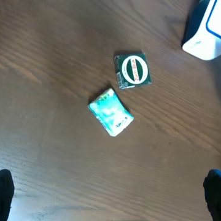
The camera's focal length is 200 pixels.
* **fingertip distance (the light green packet at pixel column 111, row 111):** 268 millimeters
* **the round label at pixel column 131, row 71 left-right relation to gripper:** right
* **tool tip to the round label at pixel column 131, row 71 along axis:** 314 millimeters
